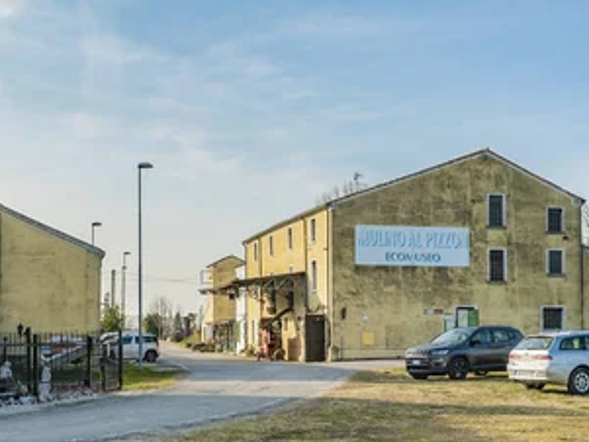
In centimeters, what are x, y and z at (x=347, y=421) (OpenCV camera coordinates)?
(89, 337, 1550)

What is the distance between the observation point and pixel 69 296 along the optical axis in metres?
40.1

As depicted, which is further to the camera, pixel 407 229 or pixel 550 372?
pixel 407 229

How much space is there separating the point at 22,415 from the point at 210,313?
58557 millimetres

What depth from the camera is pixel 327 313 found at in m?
45.3

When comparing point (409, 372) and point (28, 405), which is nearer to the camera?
point (28, 405)

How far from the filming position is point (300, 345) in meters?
47.3

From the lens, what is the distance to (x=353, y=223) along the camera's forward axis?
151 feet

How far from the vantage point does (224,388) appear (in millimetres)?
24246

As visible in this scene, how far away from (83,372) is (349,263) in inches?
924

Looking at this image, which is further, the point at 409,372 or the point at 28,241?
the point at 28,241

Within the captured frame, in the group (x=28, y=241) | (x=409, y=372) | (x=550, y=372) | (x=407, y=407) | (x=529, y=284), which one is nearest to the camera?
(x=407, y=407)

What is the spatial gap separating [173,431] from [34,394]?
24.4ft

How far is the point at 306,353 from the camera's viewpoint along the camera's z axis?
45.9m

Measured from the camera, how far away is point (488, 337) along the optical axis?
1134 inches

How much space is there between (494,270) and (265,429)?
116 ft

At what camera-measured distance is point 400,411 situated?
57.4 feet

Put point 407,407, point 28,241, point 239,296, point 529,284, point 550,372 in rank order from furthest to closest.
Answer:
point 239,296
point 529,284
point 28,241
point 550,372
point 407,407

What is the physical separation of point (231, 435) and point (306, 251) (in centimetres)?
3637

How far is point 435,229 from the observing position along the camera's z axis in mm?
47090

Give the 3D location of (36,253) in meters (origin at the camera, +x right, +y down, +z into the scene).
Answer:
(-11.46, 1.41, 40.19)

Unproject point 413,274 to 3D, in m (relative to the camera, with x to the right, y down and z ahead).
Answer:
(5.85, 2.69, 46.35)

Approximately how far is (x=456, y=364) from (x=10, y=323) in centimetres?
2103
